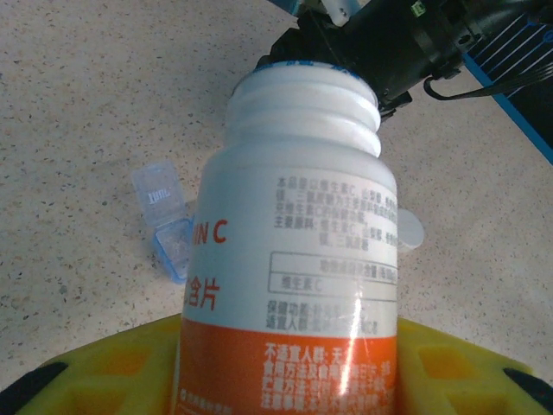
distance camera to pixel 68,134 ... 24.8 centimetres
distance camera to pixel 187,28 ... 34.6 centimetres
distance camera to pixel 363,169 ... 6.3 centimetres
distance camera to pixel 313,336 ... 5.3 centimetres
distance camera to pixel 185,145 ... 28.3 centimetres
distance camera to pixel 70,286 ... 20.6 centimetres
